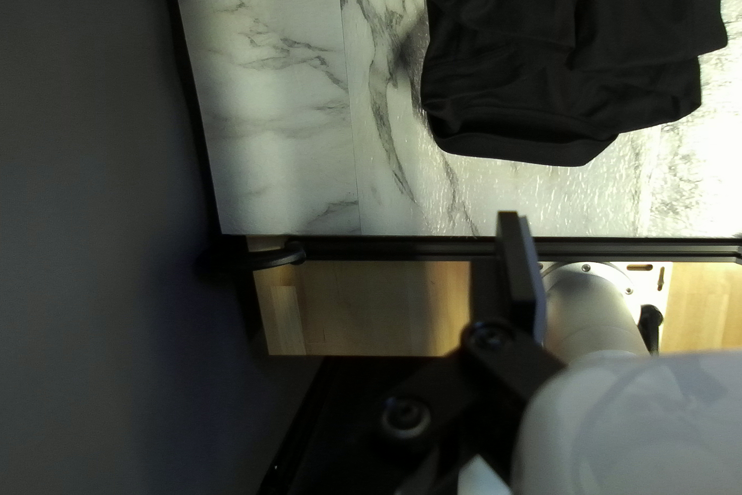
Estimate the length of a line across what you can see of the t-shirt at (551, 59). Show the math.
True size ≈ 24.8 cm
Opposite edges: (424, 59), (697, 59)
Size in the image = 697 − 424 = 273 px
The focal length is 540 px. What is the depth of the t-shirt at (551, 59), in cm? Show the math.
Distance from the camera = focal length × true size ÷ size in the image = 540 × 24.8 ÷ 273 = 49.1 cm
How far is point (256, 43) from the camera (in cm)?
52.7
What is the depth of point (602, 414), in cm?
6.9
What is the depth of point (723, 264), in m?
0.589
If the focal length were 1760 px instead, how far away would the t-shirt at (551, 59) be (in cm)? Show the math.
Distance from the camera = focal length × true size ÷ size in the image = 1760 × 24.8 ÷ 273 = 159.9 cm
